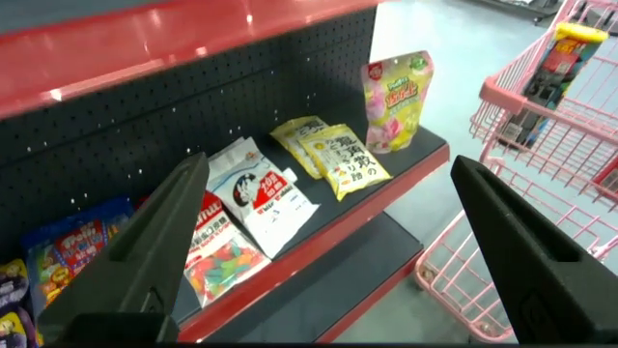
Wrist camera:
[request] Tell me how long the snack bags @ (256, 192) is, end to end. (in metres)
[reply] Approximately 0.22 m.
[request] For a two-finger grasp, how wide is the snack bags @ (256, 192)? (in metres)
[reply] Approximately 0.12 m.
